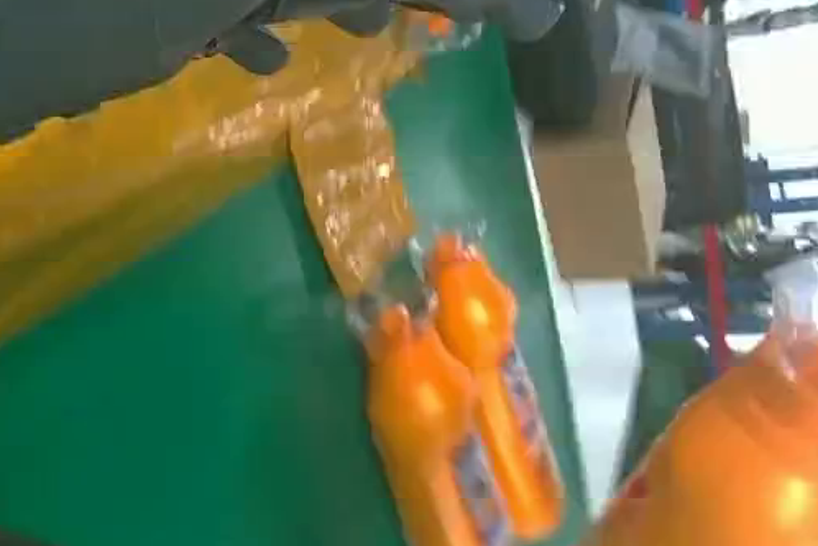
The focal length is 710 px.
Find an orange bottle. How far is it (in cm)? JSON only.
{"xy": [473, 295], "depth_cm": 52.7}
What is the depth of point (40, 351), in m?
0.275
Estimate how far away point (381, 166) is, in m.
0.522
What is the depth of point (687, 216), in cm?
173.6
